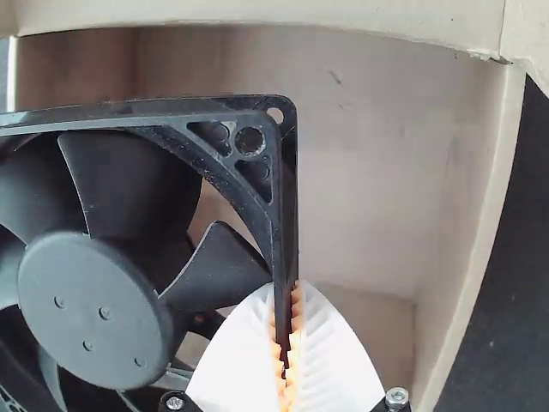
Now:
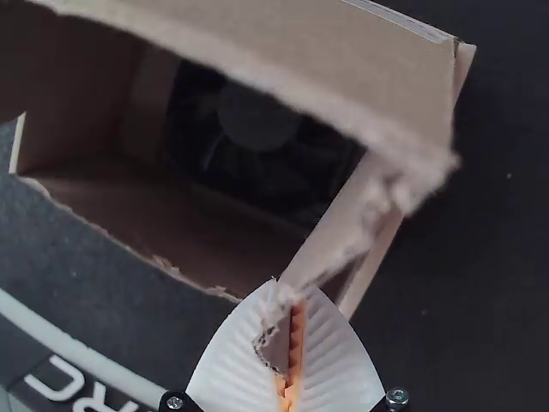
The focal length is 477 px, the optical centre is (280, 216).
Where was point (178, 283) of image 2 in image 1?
hidden
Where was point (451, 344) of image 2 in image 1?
[526, 361]
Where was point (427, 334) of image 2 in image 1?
[502, 357]
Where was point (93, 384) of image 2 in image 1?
out of view
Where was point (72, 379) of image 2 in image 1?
out of view
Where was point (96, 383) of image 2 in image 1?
out of view
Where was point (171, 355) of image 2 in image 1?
out of view
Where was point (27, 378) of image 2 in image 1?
out of view
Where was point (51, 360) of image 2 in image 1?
out of view
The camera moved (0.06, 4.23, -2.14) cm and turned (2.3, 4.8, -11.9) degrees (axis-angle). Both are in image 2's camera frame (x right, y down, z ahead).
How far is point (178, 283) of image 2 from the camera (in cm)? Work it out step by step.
Match in image 1: hidden, so can't triangulate
Depth by eye ≈ 28.8 cm
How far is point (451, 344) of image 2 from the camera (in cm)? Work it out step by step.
Match in image 1: (526, 361)
Lens distortion: too large to triangulate
Depth by eye ≈ 24.8 cm
